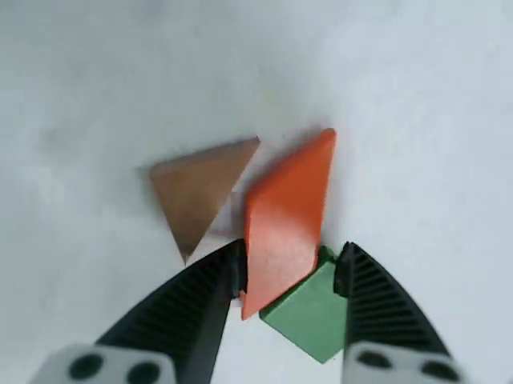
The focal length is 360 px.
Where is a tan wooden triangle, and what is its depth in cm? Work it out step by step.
Location: (196, 184)
Edge pixels: (162, 160), (225, 202)
Apparent size = √((225 − 162)² + (202 − 160)²) = 76 px
True size ≈ 2.3 cm
Distance from the camera = focal length × true size / apparent size = 360 × 2.3 / 76 = 10.9 cm
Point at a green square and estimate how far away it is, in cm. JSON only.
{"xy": [309, 316], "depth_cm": 12.9}
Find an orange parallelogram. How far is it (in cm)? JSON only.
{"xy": [288, 211], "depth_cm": 11.2}
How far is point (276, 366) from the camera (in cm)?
14.9
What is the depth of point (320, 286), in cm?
12.4
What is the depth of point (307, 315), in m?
0.129
